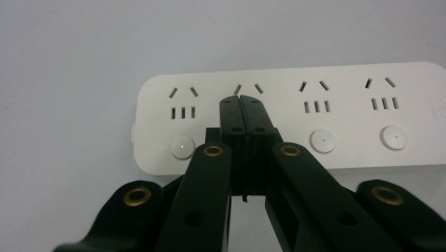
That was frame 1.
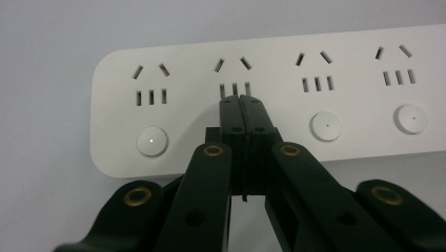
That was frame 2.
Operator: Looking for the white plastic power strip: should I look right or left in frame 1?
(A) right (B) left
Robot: (A) right
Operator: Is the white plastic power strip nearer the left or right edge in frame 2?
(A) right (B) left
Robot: (A) right
